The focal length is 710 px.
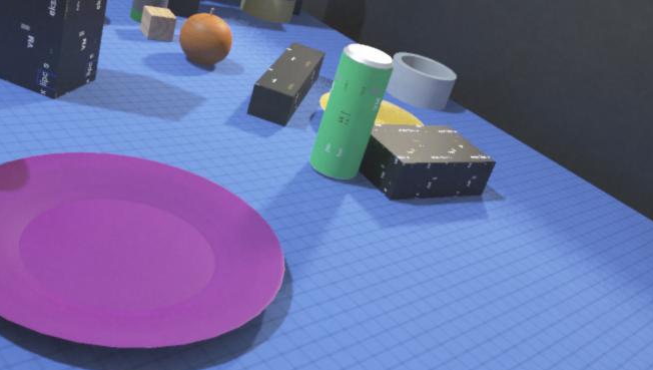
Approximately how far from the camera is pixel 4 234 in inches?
20.08

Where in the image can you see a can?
(351, 111)

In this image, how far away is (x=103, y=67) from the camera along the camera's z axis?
831mm

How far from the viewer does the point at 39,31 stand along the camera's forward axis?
2.295ft

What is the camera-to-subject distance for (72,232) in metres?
0.539

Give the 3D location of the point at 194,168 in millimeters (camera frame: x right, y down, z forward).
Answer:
(-125, -15, 685)

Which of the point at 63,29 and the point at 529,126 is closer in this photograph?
the point at 63,29

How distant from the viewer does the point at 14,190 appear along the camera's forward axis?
1.808 ft

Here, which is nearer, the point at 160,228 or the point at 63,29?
the point at 160,228

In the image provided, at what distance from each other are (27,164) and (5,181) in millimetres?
29

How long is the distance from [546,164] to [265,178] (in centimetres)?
45.5

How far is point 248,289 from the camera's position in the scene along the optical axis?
52.2 centimetres

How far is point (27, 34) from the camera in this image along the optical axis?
704 millimetres

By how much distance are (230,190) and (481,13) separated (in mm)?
620

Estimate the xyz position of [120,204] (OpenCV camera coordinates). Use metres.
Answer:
(-0.167, 0.016, 0.590)

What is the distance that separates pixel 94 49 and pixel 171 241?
0.301m

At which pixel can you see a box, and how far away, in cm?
(424, 162), 74.1 cm

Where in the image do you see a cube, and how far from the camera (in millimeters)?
(158,23), 947 millimeters

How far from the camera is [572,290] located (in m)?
0.688
